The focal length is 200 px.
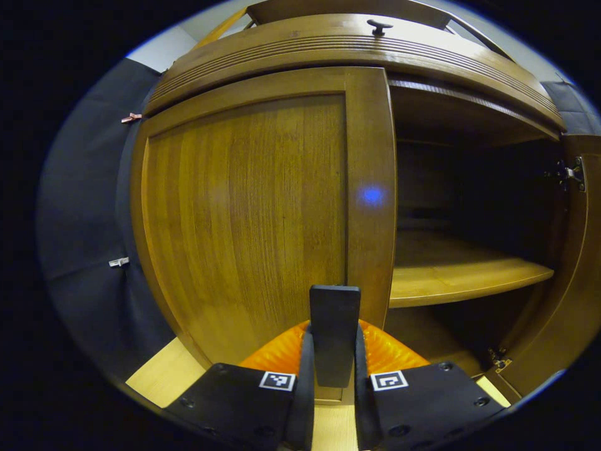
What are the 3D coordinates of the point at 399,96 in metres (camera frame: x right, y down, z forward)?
(0.091, -0.149, 0.142)

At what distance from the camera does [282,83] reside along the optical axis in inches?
4.95

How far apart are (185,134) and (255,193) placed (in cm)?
10.9

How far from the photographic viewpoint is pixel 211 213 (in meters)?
0.165

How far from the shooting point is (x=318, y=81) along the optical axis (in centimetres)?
12.0

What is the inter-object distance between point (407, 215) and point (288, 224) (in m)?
0.377

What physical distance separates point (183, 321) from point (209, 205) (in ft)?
0.637

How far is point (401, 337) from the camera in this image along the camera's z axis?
0.366 metres

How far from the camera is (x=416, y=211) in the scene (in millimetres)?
417

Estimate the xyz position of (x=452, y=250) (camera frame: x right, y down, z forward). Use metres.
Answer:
(0.233, 0.045, 0.243)

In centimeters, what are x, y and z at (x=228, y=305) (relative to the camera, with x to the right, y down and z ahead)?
(-7.8, 9.2, 18.5)

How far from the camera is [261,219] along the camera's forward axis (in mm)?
156

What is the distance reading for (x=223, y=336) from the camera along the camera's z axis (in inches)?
7.93

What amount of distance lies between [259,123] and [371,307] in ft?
0.645

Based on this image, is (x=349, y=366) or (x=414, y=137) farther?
(x=414, y=137)

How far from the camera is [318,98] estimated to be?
0.126m

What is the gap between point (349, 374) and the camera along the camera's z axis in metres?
0.112

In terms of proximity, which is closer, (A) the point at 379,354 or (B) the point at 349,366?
(A) the point at 379,354

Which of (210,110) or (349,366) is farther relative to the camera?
(210,110)

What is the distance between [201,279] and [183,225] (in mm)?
63

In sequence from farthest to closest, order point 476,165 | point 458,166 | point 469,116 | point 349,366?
point 458,166, point 476,165, point 469,116, point 349,366

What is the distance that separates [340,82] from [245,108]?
81 mm

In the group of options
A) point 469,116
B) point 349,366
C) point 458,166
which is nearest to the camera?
point 349,366
